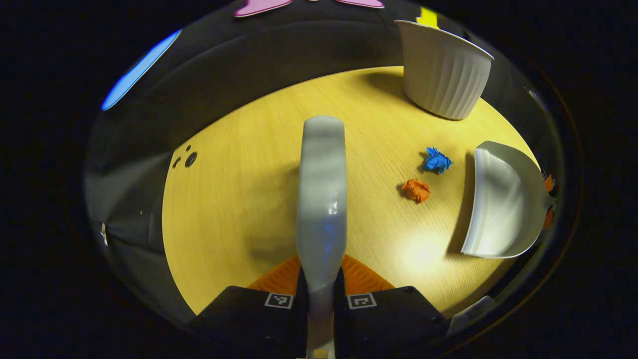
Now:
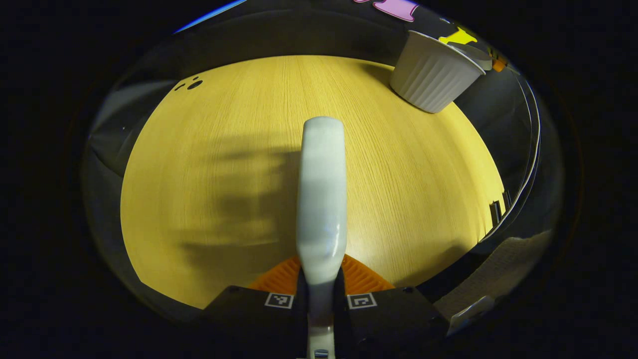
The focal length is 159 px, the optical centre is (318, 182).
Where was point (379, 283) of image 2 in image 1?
on the gripper
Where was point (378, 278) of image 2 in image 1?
on the gripper
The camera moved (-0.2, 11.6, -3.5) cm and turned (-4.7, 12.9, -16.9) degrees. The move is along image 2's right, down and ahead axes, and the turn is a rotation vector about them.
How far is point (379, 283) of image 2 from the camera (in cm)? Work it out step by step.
Same point in image 1: it moves with the camera, so can't triangulate
Depth by eye ≈ 7.7 cm
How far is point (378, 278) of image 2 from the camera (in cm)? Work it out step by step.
Same point in image 1: it moves with the camera, so can't triangulate
Depth by eye ≈ 8.3 cm
